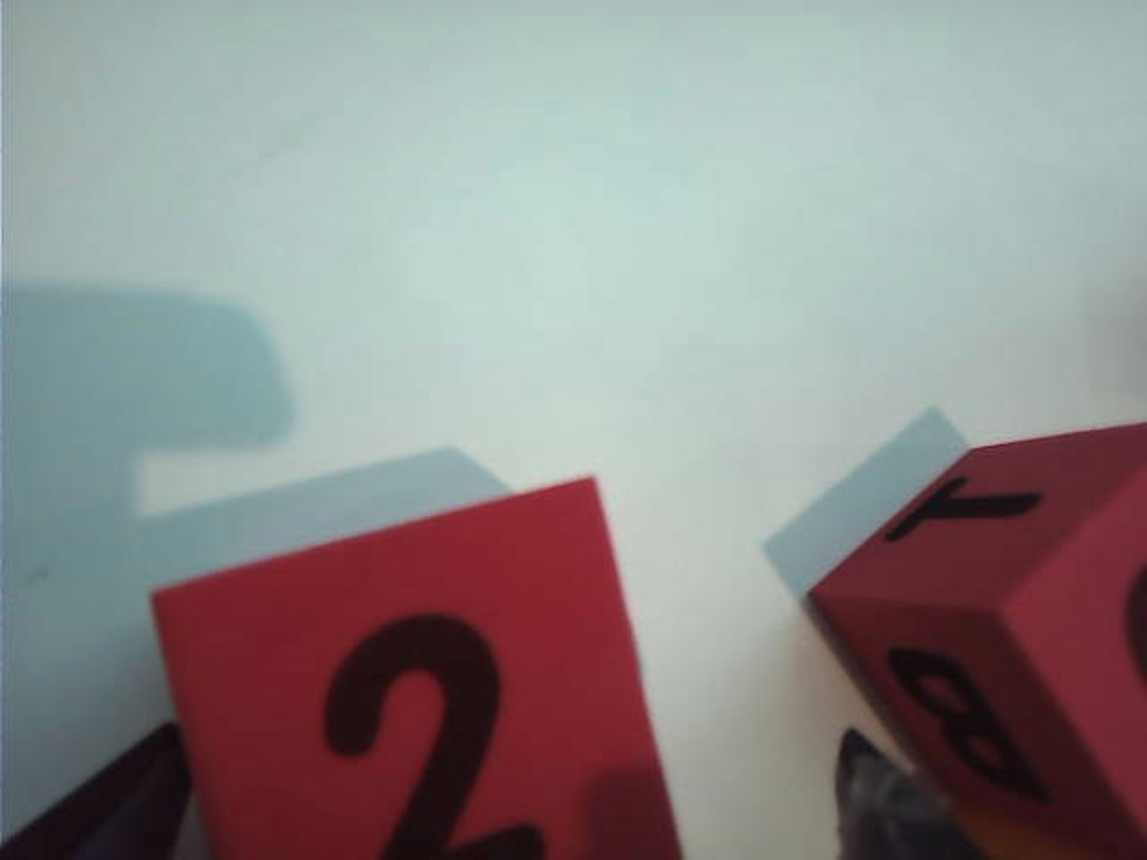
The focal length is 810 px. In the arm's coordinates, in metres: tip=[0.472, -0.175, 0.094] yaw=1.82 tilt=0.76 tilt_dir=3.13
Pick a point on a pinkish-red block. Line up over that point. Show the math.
Pinkish-red block: pixel (990, 610)
Where the gripper would land: (509, 757)
Gap right in the picture ~ 0.068 m
Gap up in the picture ~ 0.019 m
Picture right, in the arm's axes = (cos(yaw), sin(yaw)) = (cos(1.82), sin(1.82)) = (-0.247, 0.969)
Picture up, in the arm's axes = (-sin(yaw), cos(yaw)) = (-0.969, -0.247)
Move = gap right * picture right + gap up * picture up = 0.068 * (-0.247, 0.969) + 0.019 * (-0.969, -0.247) = (-0.035, 0.061) m
Target = tip + move = (0.472, -0.175) + (-0.035, 0.061) = (0.437, -0.114) m
Distance to move = sqrt((-0.035)**2 + 0.061**2) = 0.070 m
Lined up before moving (within 0.02 m)? 0.070 >= 0.02, so no
